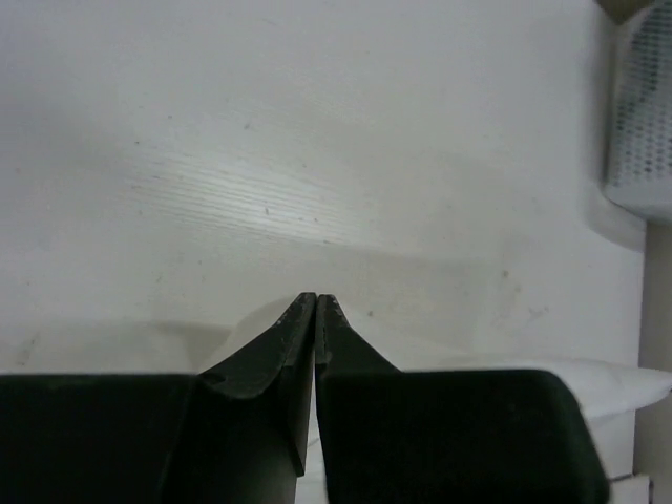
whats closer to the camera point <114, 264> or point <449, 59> point <114, 264>
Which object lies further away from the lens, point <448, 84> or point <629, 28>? point <629, 28>
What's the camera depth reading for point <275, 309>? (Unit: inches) 12.5
